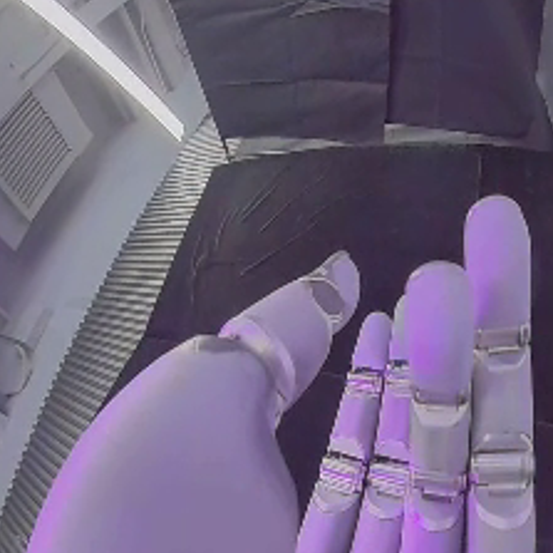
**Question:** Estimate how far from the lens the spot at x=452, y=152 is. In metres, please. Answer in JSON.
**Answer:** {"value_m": 1.02}

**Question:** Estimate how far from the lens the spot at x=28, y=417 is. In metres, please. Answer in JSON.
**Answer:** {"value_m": 1.24}

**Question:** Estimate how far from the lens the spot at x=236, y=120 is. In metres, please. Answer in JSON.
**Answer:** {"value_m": 1.30}

